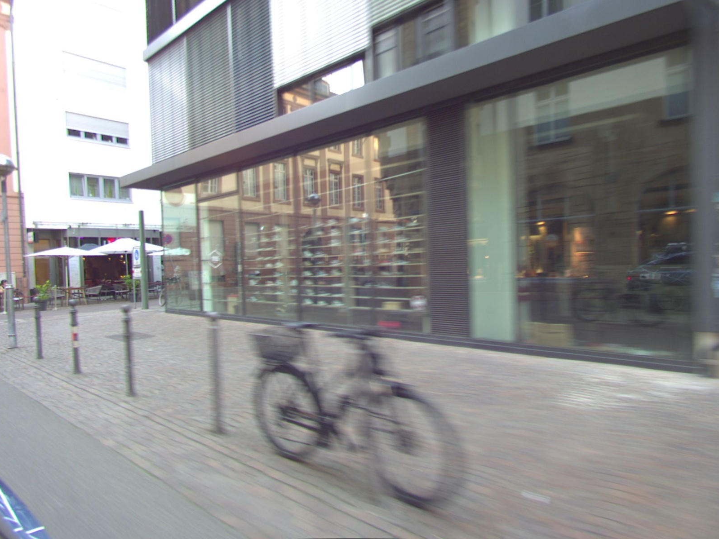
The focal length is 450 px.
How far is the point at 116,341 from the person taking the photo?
9.16m

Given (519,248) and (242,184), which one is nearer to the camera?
(519,248)

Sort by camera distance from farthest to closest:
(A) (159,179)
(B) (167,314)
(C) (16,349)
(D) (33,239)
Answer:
(D) (33,239)
(B) (167,314)
(A) (159,179)
(C) (16,349)

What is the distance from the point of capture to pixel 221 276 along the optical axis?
1223 centimetres

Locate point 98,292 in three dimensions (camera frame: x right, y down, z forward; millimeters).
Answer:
(-11358, 975, 19415)

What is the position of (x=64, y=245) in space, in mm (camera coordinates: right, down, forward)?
(-14320, -1143, 21605)

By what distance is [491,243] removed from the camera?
7.07 m

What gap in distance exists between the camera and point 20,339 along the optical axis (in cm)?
1023

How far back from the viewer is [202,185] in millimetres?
12497

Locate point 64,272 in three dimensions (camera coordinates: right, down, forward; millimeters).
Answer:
(-14390, 160, 21698)

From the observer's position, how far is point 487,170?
6.99 meters

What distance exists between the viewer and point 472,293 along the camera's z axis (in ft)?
22.6

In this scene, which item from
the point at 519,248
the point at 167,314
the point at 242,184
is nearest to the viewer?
the point at 519,248

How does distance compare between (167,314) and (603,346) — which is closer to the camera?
(603,346)

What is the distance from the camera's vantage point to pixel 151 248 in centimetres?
2098

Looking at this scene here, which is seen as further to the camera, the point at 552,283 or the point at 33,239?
the point at 33,239

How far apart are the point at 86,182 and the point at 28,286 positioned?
219 inches

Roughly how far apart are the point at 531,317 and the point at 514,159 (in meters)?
2.24

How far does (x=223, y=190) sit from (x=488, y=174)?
7.48 m

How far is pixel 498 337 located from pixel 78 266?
71.3 ft

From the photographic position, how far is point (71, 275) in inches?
849

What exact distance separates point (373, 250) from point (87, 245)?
21880mm

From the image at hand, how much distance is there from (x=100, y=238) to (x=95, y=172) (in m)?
3.23
